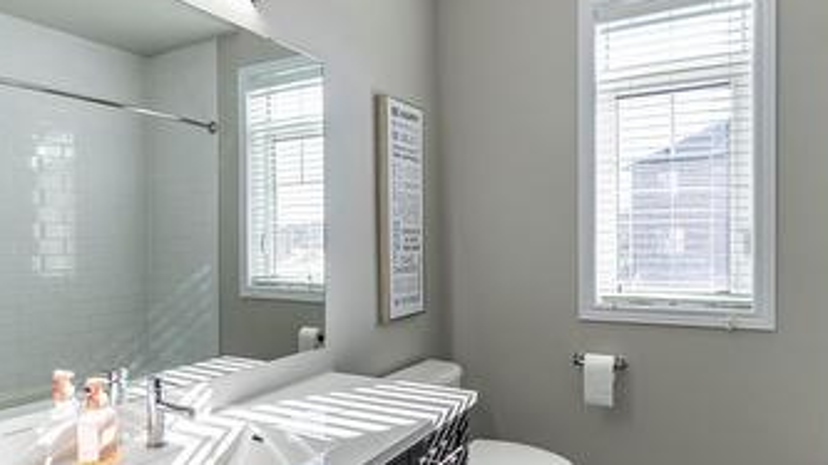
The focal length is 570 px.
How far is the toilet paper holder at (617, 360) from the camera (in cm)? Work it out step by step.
Edge pixels: (571, 361), (628, 364)
True span: about 24.2 cm
Span in pixels = sqrt((628 - 571)^2 + (364 - 361)^2) = 57 px
Depth = focal length * true span / span in pixels = 570 * 24.2 / 57 = 242.0 cm
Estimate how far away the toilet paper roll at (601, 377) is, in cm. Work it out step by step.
Edge pixels: (599, 354), (598, 407)
True span: about 22.5 cm
Span in pixels = sqrt((599 - 598)^2 + (407 - 354)^2) = 53 px
Depth = focal length * true span / span in pixels = 570 * 22.5 / 53 = 242.0 cm
